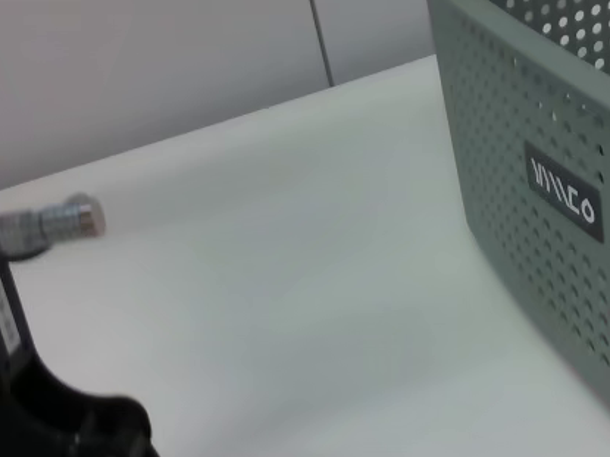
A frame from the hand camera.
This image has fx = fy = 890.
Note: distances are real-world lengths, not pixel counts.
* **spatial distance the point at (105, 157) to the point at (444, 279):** 34.6 centimetres.
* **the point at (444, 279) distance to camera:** 45.8 centimetres.
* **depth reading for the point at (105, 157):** 70.8 centimetres.
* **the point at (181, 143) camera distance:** 67.1 centimetres.
